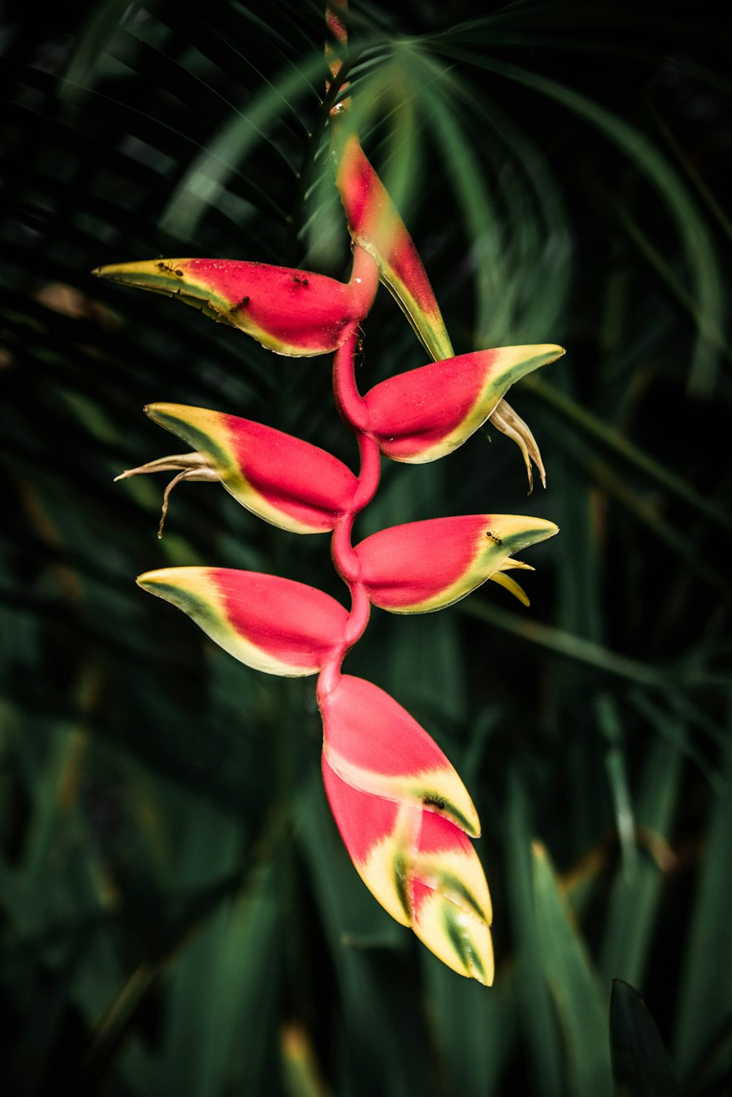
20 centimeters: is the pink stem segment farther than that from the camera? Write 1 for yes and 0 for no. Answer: 1
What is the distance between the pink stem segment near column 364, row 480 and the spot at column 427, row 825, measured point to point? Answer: around 14.9 centimeters
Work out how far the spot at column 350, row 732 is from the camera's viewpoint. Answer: around 38.4 centimeters
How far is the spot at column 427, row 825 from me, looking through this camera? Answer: around 39.2 centimeters
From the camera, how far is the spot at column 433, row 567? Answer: around 39.1 centimeters
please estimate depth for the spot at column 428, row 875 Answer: around 38.4 centimeters
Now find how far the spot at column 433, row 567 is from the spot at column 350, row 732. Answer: around 7.7 centimeters
